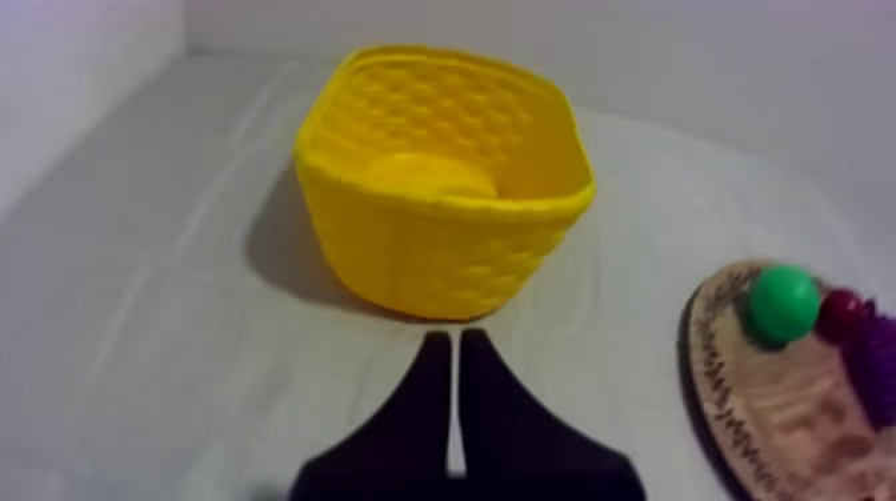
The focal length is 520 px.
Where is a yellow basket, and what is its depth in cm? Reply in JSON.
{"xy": [443, 164], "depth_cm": 48.3}
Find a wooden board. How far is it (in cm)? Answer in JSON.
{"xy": [791, 440], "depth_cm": 32.2}
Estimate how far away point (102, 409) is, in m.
0.261
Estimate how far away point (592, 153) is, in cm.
61.5
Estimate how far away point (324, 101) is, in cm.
35.6
